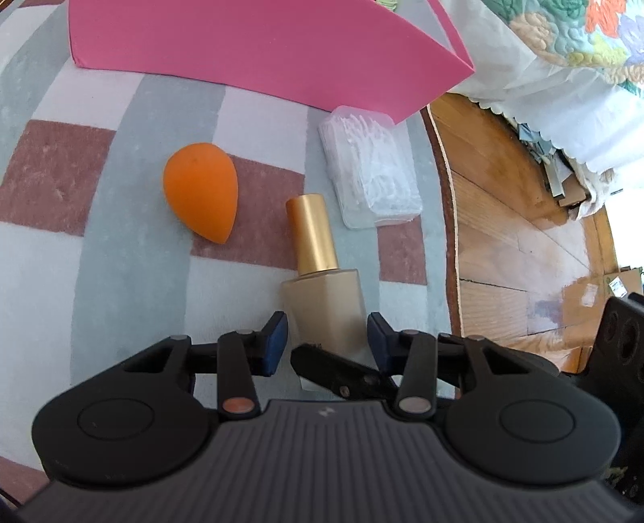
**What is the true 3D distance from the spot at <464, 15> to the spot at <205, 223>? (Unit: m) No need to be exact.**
It comes to 0.39m.

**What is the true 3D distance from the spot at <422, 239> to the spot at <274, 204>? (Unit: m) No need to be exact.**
It comes to 0.14m.

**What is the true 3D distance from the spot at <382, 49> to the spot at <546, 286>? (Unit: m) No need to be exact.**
It comes to 0.52m.

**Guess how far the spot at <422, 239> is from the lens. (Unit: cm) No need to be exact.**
It's roughly 26cm from the lens.

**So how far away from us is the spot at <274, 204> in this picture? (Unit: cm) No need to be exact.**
Roughly 19cm from the viewpoint.

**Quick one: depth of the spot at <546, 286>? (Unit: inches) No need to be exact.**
About 18in from the camera.

